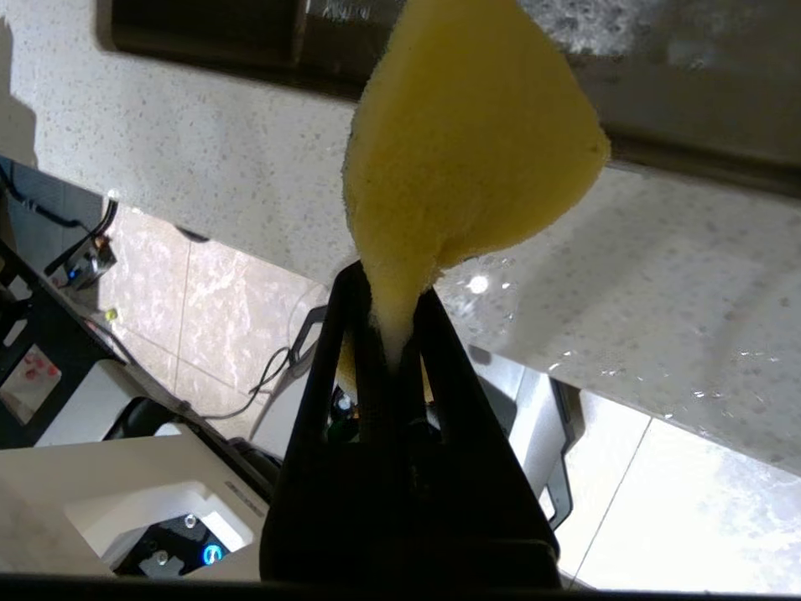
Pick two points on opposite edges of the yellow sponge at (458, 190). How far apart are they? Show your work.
Real size ≈ 4.2 cm
Opposite edges: (365, 87), (510, 247)
Apparent size = √((510 - 365)² + (247 - 87)²) = 216 px
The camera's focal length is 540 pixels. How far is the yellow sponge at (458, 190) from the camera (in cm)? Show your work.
Depth = focal length × real size / apparent size = 540 × 4.2 / 216 = 10.5 cm
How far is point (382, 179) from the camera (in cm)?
9.9
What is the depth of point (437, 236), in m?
0.100
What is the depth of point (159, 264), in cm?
170.6
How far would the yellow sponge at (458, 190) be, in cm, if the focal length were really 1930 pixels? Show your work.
Depth = focal length × real size / apparent size = 1930 × 4.2 / 216 = 37.5 cm
